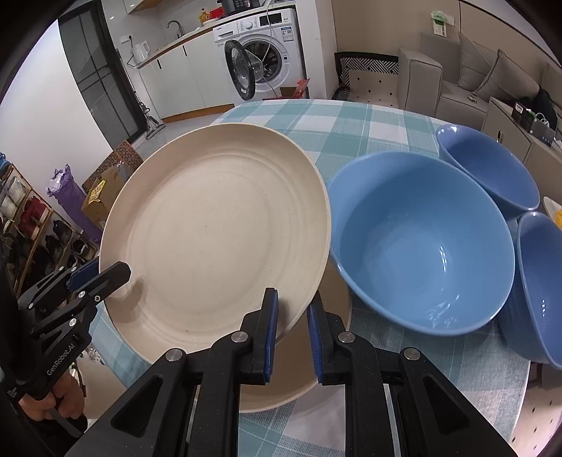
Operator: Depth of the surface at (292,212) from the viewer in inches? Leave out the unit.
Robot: 5.9
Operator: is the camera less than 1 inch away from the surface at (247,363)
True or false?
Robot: False
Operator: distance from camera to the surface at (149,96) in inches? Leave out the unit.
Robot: 63.0
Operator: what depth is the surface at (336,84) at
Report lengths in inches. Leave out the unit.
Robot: 56.0
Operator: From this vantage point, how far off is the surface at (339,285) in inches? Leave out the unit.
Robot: 6.6
